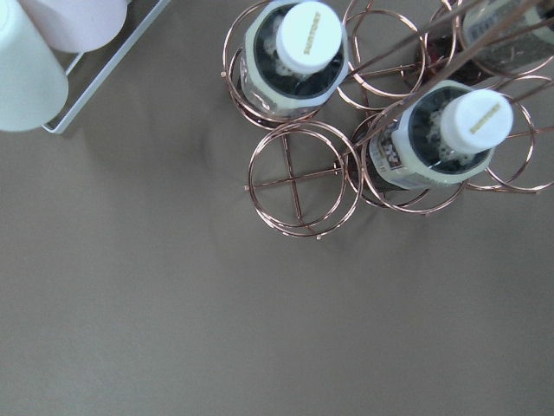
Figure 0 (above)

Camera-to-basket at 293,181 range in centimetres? Somewhere near 37.4 centimeters.
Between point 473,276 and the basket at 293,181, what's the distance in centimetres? Best guess: 19.6 centimeters.
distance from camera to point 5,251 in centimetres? Its depth is about 34.6 centimeters.
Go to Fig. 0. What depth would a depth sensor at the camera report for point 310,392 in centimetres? Its depth is about 37.1 centimeters.
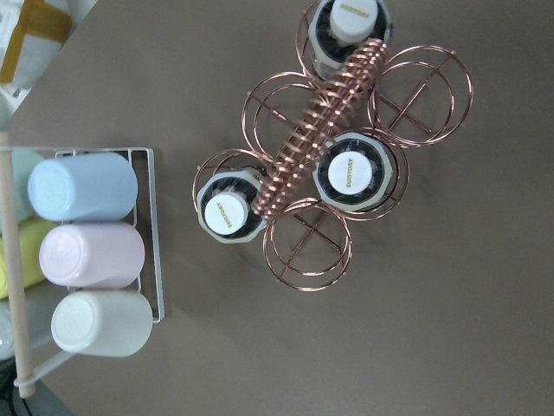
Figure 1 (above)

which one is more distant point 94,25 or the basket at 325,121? Point 94,25, I'd say.
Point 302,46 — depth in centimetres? 48.3 centimeters or so.
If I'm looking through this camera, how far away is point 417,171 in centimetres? Roughly 48.1 centimeters from the viewpoint.
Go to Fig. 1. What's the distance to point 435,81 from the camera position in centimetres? It's roughly 46.8 centimeters from the lens.
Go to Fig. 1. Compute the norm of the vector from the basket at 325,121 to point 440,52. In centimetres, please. About 23.2 centimeters, straight-line.
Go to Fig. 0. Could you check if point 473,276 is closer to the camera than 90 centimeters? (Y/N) Y.
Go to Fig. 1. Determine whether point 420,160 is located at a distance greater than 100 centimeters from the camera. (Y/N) N.
